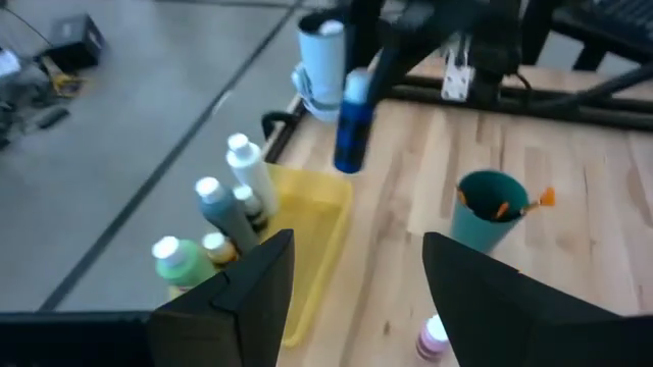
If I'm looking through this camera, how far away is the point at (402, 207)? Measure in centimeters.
~55.7 cm

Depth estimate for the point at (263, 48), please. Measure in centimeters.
~251.8 cm

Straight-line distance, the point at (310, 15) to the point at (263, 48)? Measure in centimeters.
~210.3 cm

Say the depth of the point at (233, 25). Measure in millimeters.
~2779 mm

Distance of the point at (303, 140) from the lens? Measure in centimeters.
~67.9 cm

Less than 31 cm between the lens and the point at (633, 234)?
no

